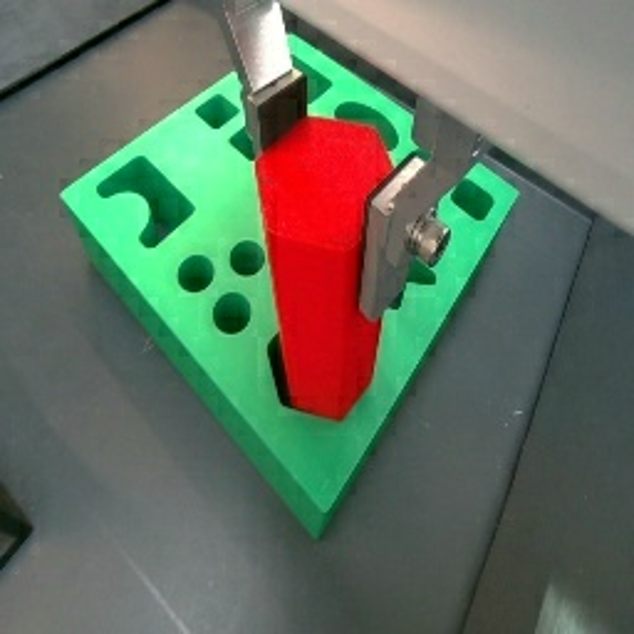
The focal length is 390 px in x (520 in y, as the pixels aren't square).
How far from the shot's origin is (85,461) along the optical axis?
22.9cm

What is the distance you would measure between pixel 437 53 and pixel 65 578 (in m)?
0.246

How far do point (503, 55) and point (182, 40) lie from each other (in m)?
0.450

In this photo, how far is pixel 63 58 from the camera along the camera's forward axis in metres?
0.395

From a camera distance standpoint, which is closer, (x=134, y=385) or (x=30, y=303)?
(x=134, y=385)

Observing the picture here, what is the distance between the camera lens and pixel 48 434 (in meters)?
0.235

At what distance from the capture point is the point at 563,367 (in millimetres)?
262

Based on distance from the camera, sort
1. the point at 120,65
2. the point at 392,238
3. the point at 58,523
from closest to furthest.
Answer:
the point at 392,238 → the point at 58,523 → the point at 120,65

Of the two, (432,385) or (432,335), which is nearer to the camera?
(432,335)

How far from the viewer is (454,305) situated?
0.809ft

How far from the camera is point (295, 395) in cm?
18.3

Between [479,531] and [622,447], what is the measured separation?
0.274 feet

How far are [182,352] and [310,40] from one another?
0.337 m

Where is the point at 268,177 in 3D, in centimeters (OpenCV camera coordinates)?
(-1.4, -3.6, 13.2)

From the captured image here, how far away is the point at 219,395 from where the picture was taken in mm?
208

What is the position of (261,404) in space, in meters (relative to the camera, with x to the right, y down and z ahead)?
(-0.025, 0.034, 0.199)

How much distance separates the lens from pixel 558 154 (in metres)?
0.065

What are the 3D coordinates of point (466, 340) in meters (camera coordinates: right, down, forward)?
(0.116, 0.013, 0.284)

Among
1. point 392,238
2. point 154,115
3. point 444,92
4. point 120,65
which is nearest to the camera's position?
point 444,92

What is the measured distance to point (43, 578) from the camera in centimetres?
20.2

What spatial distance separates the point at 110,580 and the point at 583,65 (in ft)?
0.812

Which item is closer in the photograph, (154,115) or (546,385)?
(546,385)
